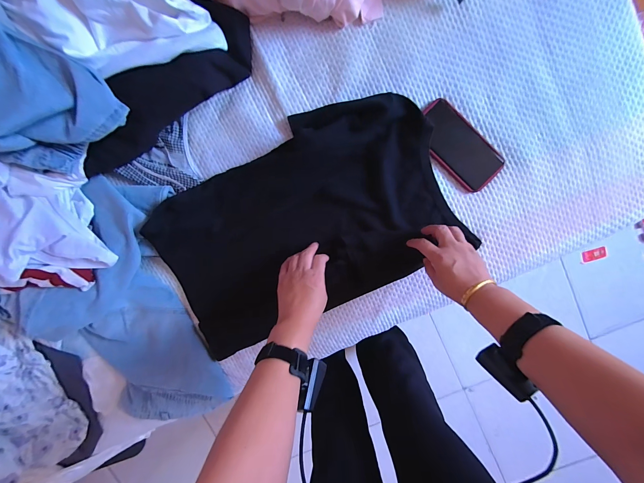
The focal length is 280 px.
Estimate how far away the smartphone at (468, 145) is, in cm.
48.8
